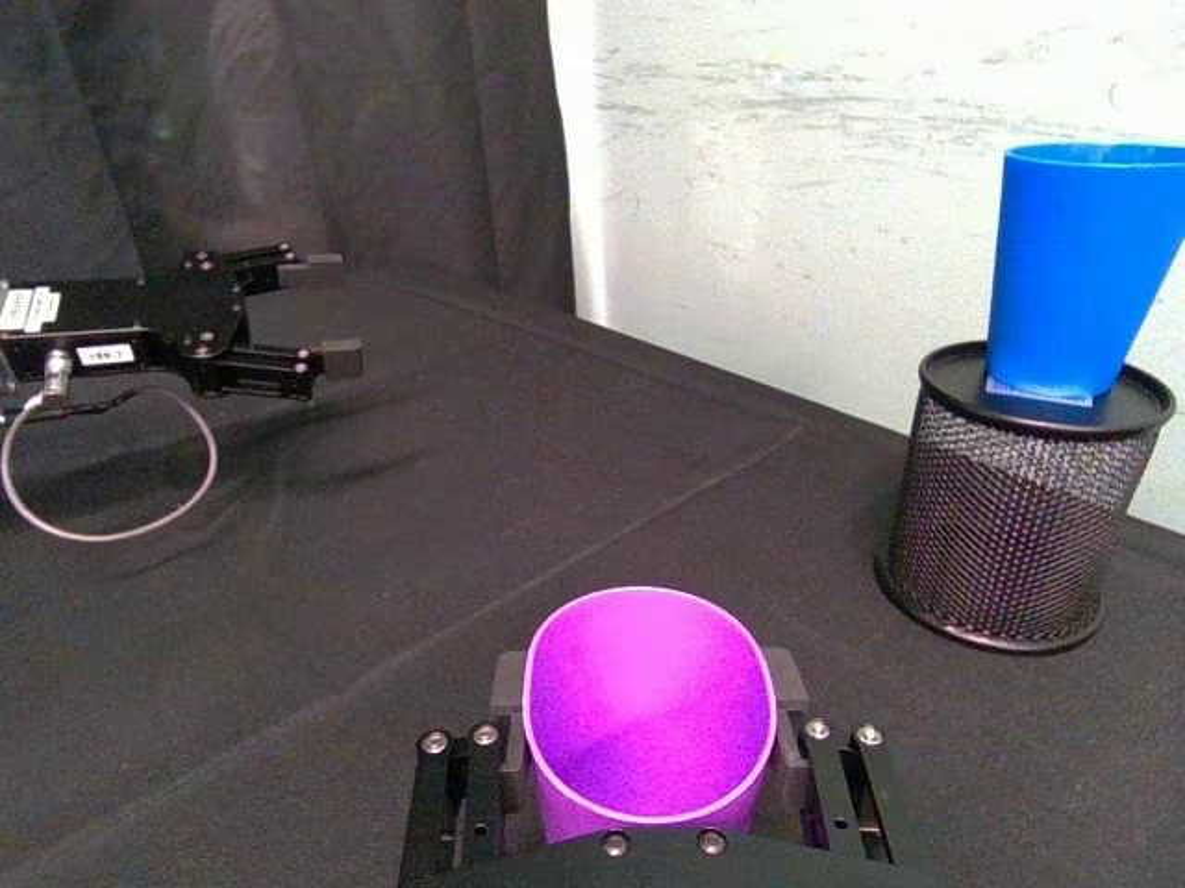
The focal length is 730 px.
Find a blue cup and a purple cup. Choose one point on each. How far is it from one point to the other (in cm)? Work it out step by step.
Blue cup: pixel (1093, 213), depth ≈ 22.9 cm
Purple cup: pixel (648, 689), depth ≈ 17.2 cm
Offset in the image plane ≈ 19.6 cm
Depth offset = 22.9 - 17.2 = 5.7 cm
Straight-line distance = √(offset in the image plane² + depth offset²) = √(19.6² + 5.7²) = 20.4 cm
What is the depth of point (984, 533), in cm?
26.7
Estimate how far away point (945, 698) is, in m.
0.264
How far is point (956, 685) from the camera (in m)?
0.269
